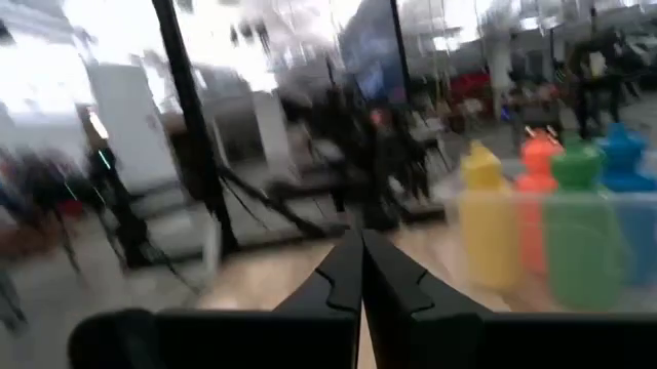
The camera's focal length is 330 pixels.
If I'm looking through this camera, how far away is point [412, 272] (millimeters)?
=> Roughly 74 mm from the viewpoint.
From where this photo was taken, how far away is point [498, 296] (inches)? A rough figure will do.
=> It's about 18 in away.
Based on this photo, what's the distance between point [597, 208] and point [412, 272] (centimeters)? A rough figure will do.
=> I'd say 36 cm.
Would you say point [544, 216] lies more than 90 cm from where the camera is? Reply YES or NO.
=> NO.
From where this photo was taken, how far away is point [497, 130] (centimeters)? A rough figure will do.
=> Estimated at 469 cm.
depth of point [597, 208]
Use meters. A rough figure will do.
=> I'd say 0.33 m.
